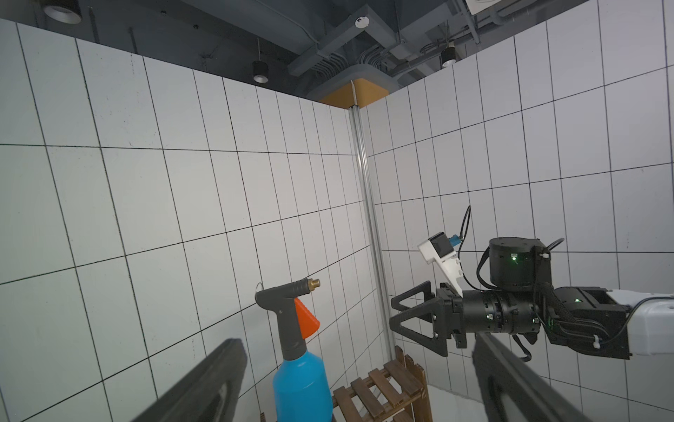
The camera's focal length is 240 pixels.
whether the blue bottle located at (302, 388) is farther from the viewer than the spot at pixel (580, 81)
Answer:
no
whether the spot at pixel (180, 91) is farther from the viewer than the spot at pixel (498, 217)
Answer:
no
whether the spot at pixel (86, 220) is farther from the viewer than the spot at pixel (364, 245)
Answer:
no
